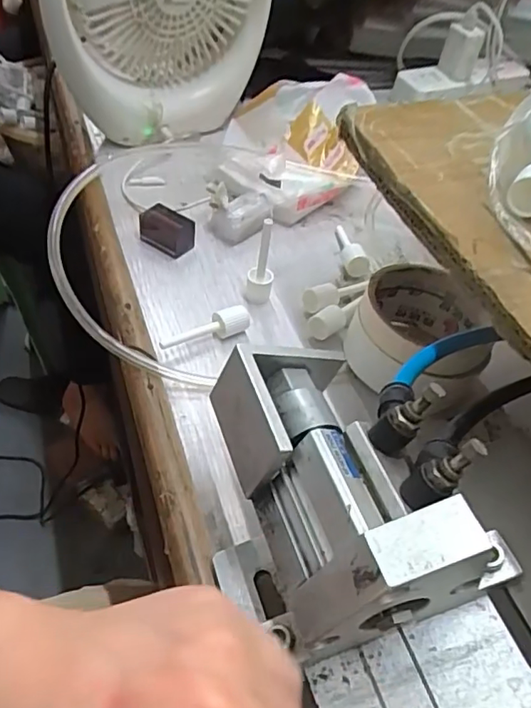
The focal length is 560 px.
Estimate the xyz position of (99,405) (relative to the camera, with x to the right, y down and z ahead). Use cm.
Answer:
(-31.0, 9.8, 102.5)

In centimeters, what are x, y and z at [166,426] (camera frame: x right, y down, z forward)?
(-5.8, 4.3, 32.2)

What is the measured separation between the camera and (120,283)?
0.404m

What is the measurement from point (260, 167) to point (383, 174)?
0.589ft

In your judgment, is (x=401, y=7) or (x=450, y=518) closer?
(x=450, y=518)

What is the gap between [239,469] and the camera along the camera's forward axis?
0.238 m

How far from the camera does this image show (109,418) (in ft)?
3.387

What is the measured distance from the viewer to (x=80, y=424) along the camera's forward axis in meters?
1.042

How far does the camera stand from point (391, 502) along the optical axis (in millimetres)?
207

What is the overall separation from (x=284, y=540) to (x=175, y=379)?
0.157 metres

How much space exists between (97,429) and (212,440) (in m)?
0.774

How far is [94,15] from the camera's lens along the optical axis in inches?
18.94

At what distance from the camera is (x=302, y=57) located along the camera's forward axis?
72.3 cm

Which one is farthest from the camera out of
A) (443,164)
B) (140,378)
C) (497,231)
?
(140,378)

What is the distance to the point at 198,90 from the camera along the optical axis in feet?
1.838

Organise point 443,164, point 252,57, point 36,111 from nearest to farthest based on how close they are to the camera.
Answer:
point 443,164, point 252,57, point 36,111

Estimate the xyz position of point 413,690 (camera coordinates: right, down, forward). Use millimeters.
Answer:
(58, 133, 214)

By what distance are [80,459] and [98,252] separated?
0.741 meters

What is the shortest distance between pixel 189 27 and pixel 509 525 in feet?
1.600

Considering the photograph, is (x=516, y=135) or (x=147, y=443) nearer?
(x=516, y=135)

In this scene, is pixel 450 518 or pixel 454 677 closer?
pixel 450 518

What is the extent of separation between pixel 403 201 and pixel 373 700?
0.225 m

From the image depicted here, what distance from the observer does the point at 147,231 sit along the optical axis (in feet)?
1.517
